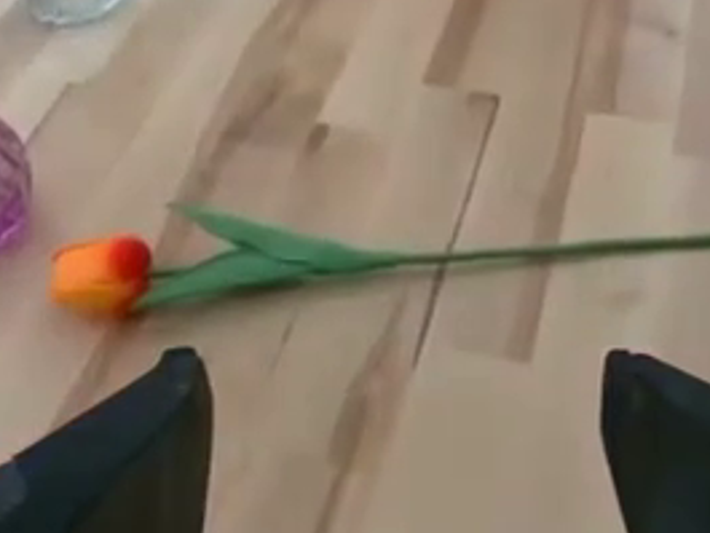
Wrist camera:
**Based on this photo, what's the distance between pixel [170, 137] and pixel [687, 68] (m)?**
0.27

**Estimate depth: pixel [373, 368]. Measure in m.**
0.36

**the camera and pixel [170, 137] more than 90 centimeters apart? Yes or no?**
no

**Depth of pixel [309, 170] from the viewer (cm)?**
43

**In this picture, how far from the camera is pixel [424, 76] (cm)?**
46

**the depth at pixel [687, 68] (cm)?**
46

